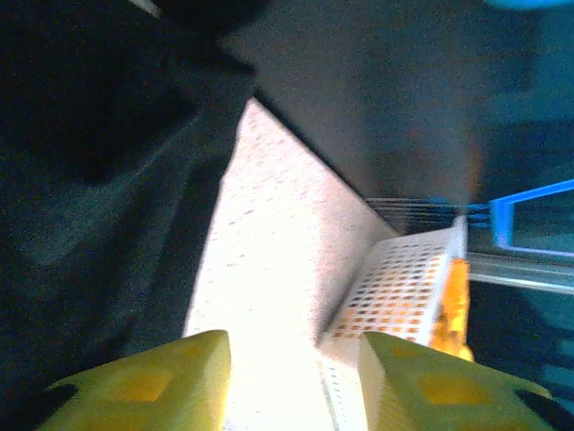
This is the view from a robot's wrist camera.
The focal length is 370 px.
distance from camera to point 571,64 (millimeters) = 174
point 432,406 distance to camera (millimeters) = 59
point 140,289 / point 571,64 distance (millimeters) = 226
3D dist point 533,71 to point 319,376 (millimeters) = 318
